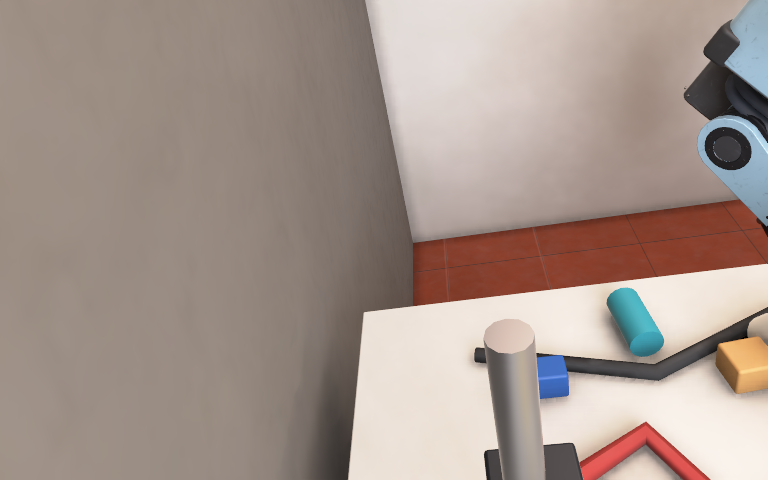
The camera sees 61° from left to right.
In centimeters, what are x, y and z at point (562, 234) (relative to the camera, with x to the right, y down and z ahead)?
(58.3, -1.8, 212.3)

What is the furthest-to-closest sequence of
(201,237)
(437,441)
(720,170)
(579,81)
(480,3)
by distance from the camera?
(579,81)
(480,3)
(720,170)
(437,441)
(201,237)

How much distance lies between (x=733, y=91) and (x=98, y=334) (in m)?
1.056

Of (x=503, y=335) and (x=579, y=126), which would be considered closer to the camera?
(x=503, y=335)

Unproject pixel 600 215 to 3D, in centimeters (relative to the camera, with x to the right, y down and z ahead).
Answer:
(71.6, -8.1, 215.2)

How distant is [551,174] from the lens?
2.072m

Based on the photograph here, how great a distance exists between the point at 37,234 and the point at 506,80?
1740 mm

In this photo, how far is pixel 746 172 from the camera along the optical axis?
105.6 cm

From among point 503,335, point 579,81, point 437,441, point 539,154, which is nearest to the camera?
point 503,335

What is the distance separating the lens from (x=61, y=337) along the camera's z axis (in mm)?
317

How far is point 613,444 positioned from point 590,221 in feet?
5.522

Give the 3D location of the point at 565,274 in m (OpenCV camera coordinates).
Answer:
(0.546, 0.104, 1.956)

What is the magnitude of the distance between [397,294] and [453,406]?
0.983 meters

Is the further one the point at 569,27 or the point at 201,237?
the point at 569,27

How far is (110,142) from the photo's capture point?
38.5cm

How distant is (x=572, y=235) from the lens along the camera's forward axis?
2109 mm

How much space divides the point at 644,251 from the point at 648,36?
0.626 m

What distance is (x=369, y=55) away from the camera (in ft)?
5.635

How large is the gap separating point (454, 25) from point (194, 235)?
1500 millimetres

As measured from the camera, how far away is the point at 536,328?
0.715 metres

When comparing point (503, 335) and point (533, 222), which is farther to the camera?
point (533, 222)

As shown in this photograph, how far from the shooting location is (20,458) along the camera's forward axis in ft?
0.915

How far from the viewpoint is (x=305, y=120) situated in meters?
0.890
